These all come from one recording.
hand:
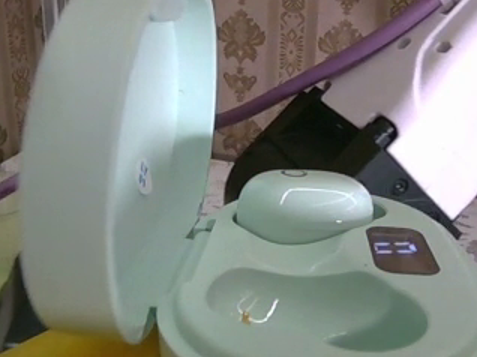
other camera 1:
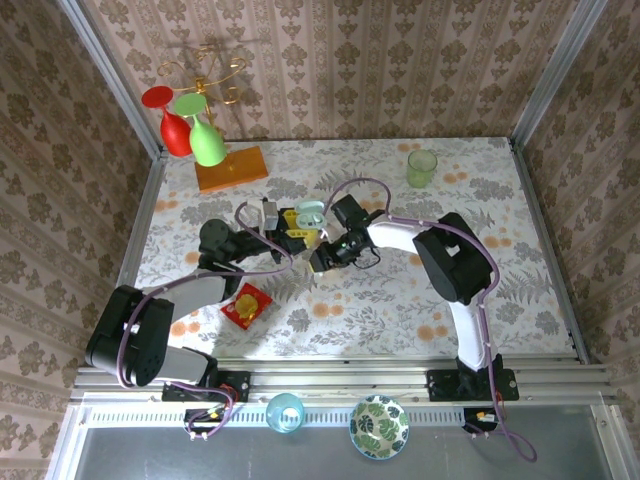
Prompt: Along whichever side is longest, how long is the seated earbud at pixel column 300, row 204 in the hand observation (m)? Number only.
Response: 0.021

